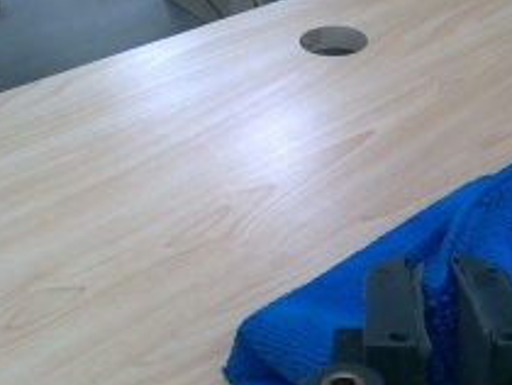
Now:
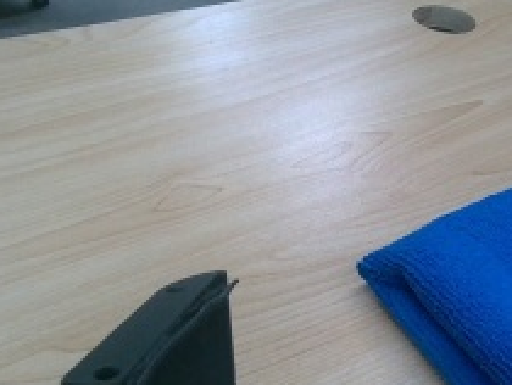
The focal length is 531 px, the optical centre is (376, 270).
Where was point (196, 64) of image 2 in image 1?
[61, 140]
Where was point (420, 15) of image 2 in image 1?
[309, 40]
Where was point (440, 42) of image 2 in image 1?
[327, 69]
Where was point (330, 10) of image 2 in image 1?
[210, 51]
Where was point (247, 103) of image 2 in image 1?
[116, 177]
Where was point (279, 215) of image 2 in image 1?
[147, 309]
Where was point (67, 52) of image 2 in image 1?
out of view
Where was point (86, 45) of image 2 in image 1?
out of view
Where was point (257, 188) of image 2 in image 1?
[124, 280]
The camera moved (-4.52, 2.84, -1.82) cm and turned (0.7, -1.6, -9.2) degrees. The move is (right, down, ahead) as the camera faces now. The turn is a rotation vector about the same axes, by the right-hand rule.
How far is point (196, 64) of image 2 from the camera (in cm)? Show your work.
Match in image 1: (61, 140)
Lens distortion: small
With the camera's turn undone = (61, 140) rotated by (-0.7, 1.6, 9.2) degrees = (105, 102)
Parallax in x = 105 - 196 = -91 px
Pixels from centre = 105 - 376 = -271 px
Depth = (focal length · move right - pixels from centre · move ahead) / parallax = (531 · (-4.52) - (-271) · (-1.82)) / (-91) = (-2400.12 - 493.22) / (-91) = -2893.34 / (-91) = 31.8 cm
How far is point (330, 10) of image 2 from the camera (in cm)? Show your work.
Match in image 1: (210, 51)
Lens distortion: small
With the camera's turn undone = (210, 51) rotated by (-0.7, 1.6, 9.2) degrees = (263, 38)
Parallax in x = 263 - 330 = -67 px
Pixels from centre = 263 - 376 = -113 px
Depth = (focal length · move right - pixels from centre · move ahead) / parallax = (531 · (-4.52) - (-113) · (-1.82)) / (-67) = (-2400.12 - 205.66) / (-67) = -2605.78 / (-67) = 38.9 cm
